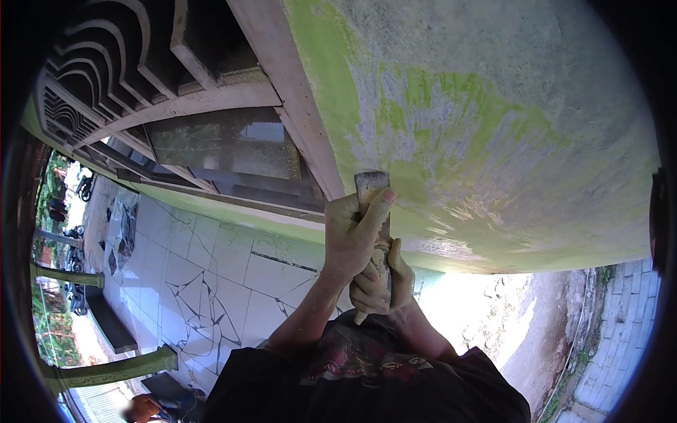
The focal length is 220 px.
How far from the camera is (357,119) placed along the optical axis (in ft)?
0.47

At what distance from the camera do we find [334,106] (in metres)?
0.13

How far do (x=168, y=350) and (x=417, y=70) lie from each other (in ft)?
12.32

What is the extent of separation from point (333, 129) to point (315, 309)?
234 mm

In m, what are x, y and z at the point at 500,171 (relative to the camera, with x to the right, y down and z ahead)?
(0.141, -0.043, 0.143)

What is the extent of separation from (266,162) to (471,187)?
0.931 ft

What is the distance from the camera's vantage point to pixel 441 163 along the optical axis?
167 millimetres

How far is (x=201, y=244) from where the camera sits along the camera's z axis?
223.4 centimetres

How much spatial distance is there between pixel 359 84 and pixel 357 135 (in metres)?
0.06

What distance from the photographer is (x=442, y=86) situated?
3.57 inches

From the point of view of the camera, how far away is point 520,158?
115 mm

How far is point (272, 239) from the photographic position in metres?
2.14

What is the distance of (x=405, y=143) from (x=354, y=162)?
0.219ft

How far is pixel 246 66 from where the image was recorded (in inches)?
5.18

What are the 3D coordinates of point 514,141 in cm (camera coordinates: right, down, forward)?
(12.3, -5.6, 10.4)

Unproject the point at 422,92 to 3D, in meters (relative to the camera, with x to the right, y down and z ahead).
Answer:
(0.049, -0.074, 0.100)

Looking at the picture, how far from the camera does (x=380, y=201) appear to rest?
0.737 ft
